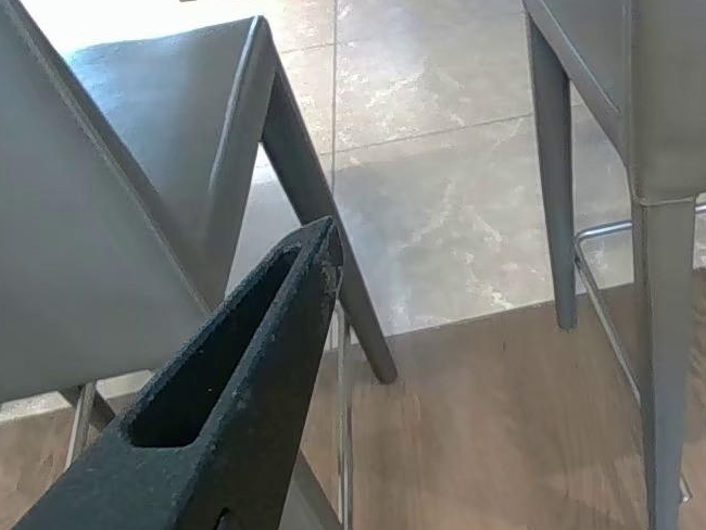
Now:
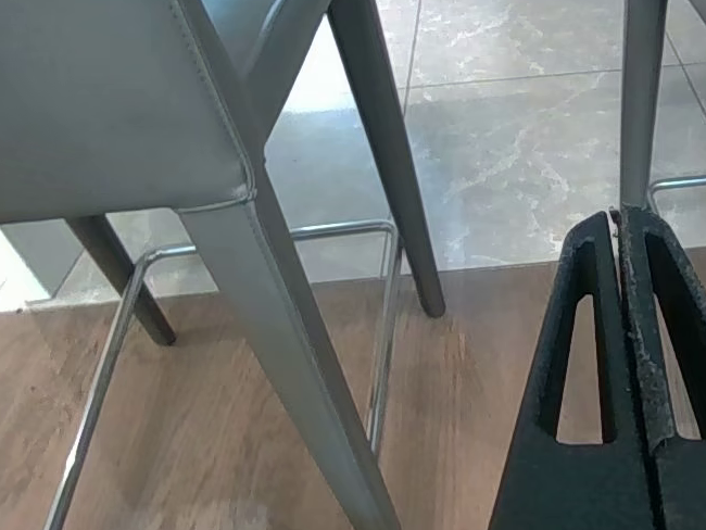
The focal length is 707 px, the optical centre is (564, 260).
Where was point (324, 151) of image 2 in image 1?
[255, 227]
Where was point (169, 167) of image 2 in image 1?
[147, 340]
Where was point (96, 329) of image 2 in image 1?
[48, 439]
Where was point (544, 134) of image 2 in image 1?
[472, 186]
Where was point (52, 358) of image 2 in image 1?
[6, 476]
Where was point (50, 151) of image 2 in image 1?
[38, 343]
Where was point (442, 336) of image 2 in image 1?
[397, 400]
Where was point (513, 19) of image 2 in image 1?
[428, 71]
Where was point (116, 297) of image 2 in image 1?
[66, 405]
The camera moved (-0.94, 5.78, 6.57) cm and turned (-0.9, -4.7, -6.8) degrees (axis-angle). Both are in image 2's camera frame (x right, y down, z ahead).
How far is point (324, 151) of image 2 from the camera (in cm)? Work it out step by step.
Same point in image 1: (255, 227)
Lens distortion: small
With the camera's turn undone = (255, 227) rotated by (0.9, 4.7, 6.8) degrees = (328, 185)
Shift in y = 185 − 151 = 34 px
Pixels from centre = 185 − 260 = -75 px
Depth = (focal length × move down − pixels from centre × move ahead) / shift = (707 × 5.78 − (-75) × 6.57) / 34 = (4086.46 − (-492.75)) / 34 = 4579.21 / 34 = 134.7 cm
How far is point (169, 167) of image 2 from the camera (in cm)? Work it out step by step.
Same point in image 1: (147, 340)
Lens distortion: small
With the camera's turn undone = (147, 340) rotated by (0.9, 4.7, 6.8) degrees = (217, 281)
Shift in y = 281 − 167 = 114 px
Pixels from centre = 281 − 260 = 21 px
Depth = (focal length × move down − pixels from centre × move ahead) / shift = (707 × 5.78 − 21 × 6.57) / 114 = (4086.46 − 137.97) / 114 = 3948.49 / 114 = 34.6 cm
